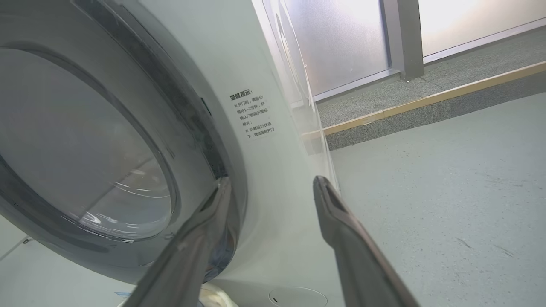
Does the wooden strip at <426, 102> lie farther from the camera than the point at <330, 295>? Yes or no? Yes
What's the camera depth reading for the point at <266, 107>? ~19.1 cm
distance from camera to the point at <267, 290>? ~36.4 cm
